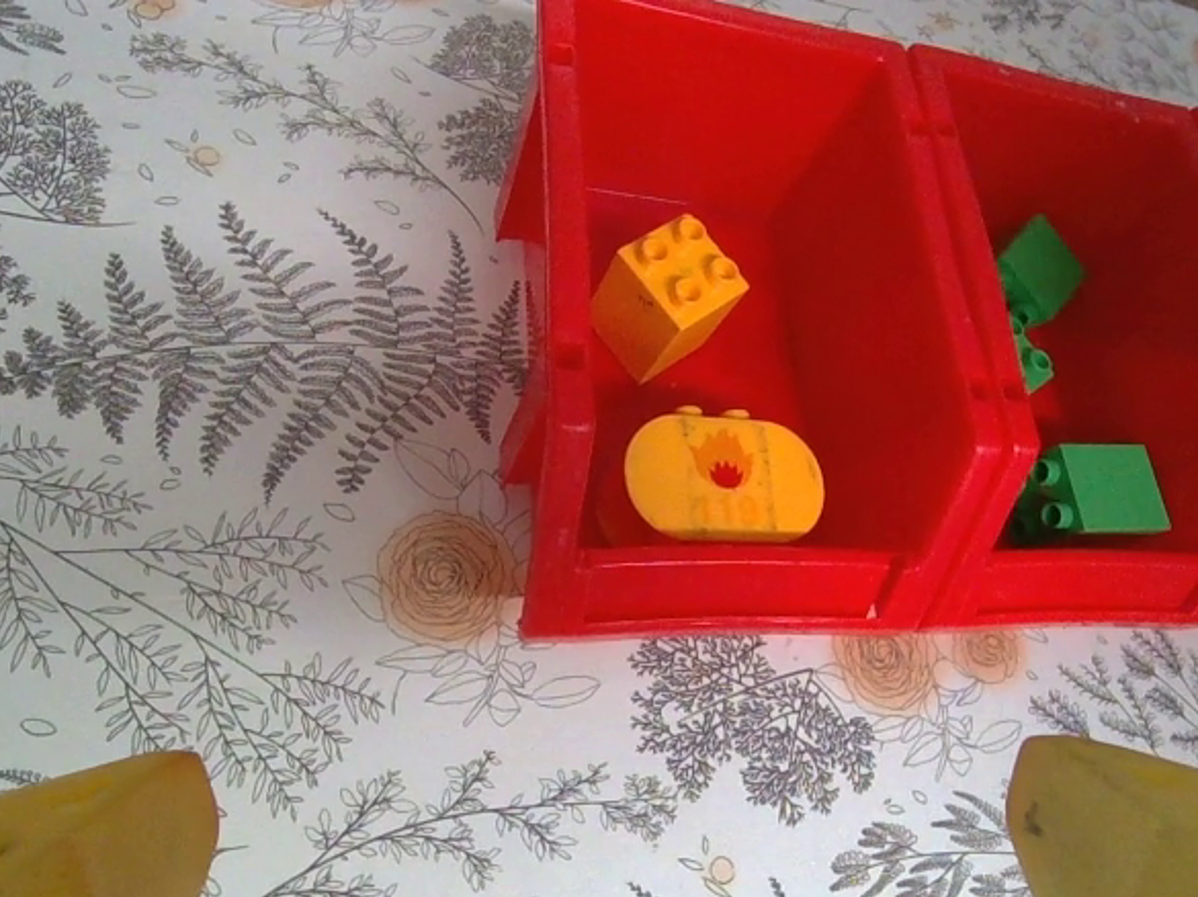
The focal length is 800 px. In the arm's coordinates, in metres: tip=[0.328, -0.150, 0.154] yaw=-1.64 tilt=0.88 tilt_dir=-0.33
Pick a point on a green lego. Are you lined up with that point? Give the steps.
Green lego: at (1041, 271)
Going straight down, the gripper lands at: (457, 806)
Offset right in the picture ~ 0.207 m
Offset up in the picture ~ 0.188 m
Picture right, in the arm's axes = (cos(yaw), sin(yaw)) = (cos(-1.64), sin(-1.64)) = (-0.069, -0.998)
Picture up, in the arm's axes = (-sin(yaw), cos(yaw)) = (0.998, -0.069)
Move = offset right * picture right + offset up * picture up = 0.207 * (-0.069, -0.998) + 0.188 * (0.998, -0.069) = (0.173, -0.220) m
Goal = tip + move = (0.328, -0.150) + (0.173, -0.220) = (0.501, -0.370) m
Length of the move = sqrt(0.173**2 + (-0.220)**2) = 0.280 m
Lined up (within 0.02 m)? 0.280 >= 0.02, so no
